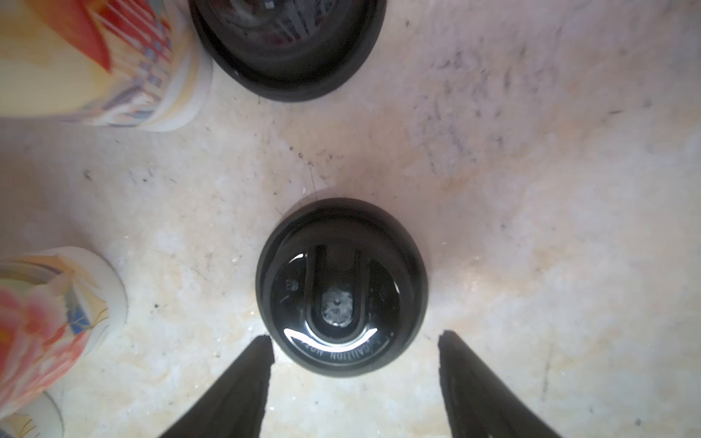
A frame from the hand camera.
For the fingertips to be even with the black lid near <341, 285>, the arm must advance 20 mm.
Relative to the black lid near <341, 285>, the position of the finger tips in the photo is lower.
